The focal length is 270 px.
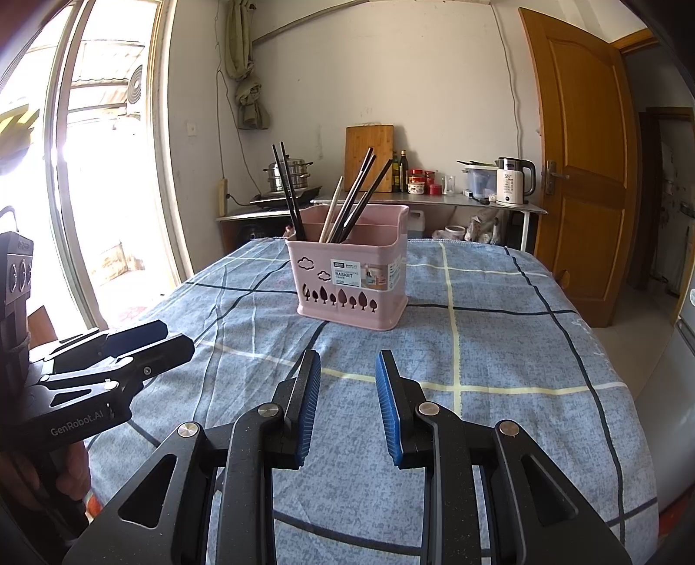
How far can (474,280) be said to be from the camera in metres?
0.43

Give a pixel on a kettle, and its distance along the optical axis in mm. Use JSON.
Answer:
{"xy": [515, 180], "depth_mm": 969}

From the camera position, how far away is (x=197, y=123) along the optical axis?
1135 mm

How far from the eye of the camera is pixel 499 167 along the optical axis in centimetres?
102.0

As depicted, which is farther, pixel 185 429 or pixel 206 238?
pixel 206 238

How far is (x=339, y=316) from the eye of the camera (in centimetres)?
35.1

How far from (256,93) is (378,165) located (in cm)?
101.9

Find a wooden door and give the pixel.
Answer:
(581,161)

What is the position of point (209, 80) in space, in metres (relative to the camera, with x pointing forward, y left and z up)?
(1.078, 0.830, 1.282)

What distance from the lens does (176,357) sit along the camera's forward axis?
13.7cm

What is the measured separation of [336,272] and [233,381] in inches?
6.87

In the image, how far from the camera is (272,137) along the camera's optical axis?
1616 mm

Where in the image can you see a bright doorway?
[100,174]

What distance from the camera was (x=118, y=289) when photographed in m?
2.39

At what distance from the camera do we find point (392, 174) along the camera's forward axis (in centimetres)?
148.9

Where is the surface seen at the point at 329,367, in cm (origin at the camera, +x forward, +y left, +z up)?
(27.3, 1.7, -7.9)

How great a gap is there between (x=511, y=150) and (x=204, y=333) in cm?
177.8

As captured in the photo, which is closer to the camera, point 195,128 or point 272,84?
point 195,128

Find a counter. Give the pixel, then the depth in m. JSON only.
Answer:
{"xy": [433, 201], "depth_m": 1.158}

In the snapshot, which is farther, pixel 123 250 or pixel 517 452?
pixel 123 250

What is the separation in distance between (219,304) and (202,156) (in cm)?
131.6
